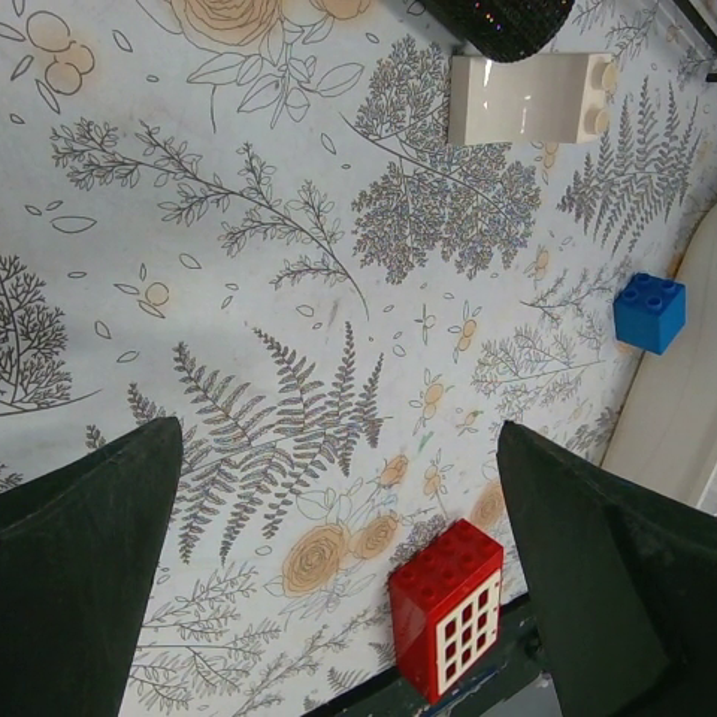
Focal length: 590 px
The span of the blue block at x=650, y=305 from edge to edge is 4.9cm.
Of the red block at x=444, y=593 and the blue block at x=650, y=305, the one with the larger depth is the blue block.
